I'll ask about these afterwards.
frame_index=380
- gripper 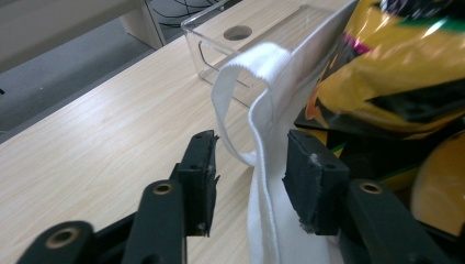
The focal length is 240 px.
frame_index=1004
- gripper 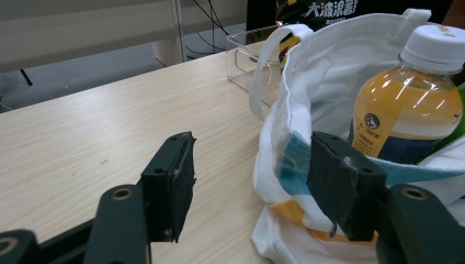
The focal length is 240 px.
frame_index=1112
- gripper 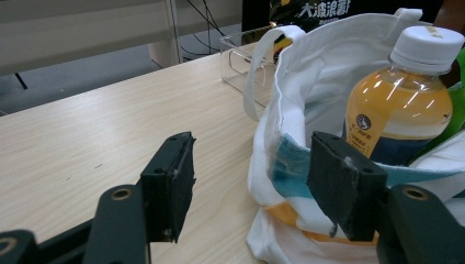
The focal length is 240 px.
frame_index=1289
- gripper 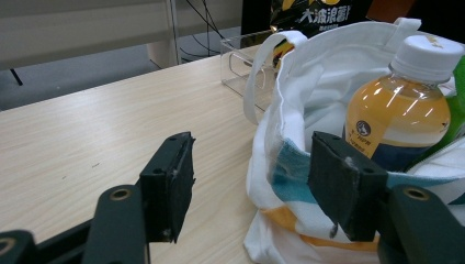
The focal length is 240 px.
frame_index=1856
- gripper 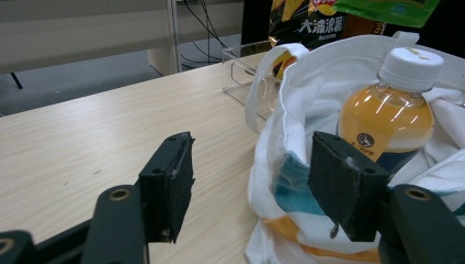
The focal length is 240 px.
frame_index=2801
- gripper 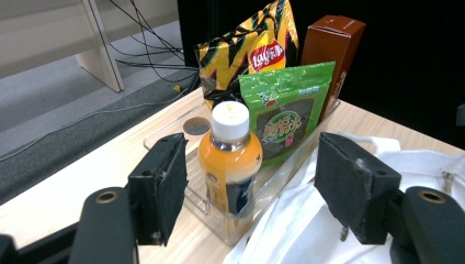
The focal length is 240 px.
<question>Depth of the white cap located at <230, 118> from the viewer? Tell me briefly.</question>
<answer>Close to 7.3 inches.</answer>
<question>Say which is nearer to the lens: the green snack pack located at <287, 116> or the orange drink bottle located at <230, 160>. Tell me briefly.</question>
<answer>It looks like the orange drink bottle is nearer.</answer>
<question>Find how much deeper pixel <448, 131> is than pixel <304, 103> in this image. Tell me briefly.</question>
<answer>25.9 inches behind.</answer>
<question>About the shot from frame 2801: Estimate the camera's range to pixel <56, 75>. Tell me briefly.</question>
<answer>It's roughly 68.7 inches from the lens.</answer>
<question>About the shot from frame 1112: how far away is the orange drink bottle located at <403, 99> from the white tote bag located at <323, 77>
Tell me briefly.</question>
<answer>Roughly 7.0 inches.</answer>
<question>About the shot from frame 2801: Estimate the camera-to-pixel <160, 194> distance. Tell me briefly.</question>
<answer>It's 2.8 inches away.</answer>
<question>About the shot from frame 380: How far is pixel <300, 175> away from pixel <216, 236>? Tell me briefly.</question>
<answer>About 5.6 inches apart.</answer>
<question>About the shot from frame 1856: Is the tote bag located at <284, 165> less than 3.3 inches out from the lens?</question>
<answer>no</answer>
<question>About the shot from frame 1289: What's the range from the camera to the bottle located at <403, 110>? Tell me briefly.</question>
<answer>Roughly 5.9 inches.</answer>
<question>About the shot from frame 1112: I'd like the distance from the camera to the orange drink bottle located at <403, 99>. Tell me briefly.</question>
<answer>I'd estimate 5.9 inches.</answer>
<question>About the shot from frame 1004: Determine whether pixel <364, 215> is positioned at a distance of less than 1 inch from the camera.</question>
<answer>no</answer>
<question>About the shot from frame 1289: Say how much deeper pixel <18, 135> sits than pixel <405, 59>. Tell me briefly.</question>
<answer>It's 7.0 inches deeper.</answer>
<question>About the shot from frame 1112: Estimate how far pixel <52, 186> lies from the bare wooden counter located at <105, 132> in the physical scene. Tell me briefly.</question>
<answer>~3.8 inches</answer>
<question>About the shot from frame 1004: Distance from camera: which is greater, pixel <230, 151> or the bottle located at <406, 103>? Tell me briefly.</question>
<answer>Pixel <230, 151> is deeper.</answer>
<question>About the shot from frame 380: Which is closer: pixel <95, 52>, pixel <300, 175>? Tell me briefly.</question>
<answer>pixel <300, 175></answer>
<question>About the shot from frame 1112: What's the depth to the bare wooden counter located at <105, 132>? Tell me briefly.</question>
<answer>The depth is 13.2 inches.</answer>
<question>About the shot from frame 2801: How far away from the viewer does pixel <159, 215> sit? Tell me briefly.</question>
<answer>Around 2.8 inches.</answer>
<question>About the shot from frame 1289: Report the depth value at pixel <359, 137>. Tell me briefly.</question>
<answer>It's about 6.6 inches away.</answer>
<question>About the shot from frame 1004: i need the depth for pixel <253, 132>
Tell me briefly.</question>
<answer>It's 13.0 inches away.</answer>
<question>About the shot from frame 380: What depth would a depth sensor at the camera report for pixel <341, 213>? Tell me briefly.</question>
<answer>2.7 inches from the camera.</answer>
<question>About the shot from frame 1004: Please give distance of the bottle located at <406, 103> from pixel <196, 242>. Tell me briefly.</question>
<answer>Straight line: 7.6 inches.</answer>
